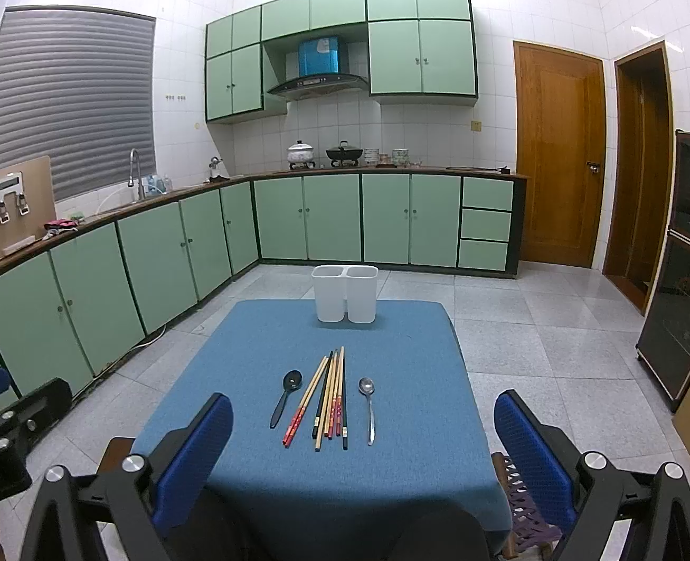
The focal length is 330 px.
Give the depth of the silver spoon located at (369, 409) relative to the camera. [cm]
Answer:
50.3 centimetres.
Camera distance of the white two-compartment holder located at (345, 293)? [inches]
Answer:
I'd estimate 29.2 inches.
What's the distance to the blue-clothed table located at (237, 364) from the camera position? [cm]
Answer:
Depth: 63.4 centimetres.
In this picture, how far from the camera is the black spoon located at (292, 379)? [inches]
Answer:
About 22.6 inches from the camera.
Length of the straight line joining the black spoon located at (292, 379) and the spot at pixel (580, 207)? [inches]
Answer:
Somewhere around 113.2 inches.
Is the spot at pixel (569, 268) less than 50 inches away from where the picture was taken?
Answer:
no
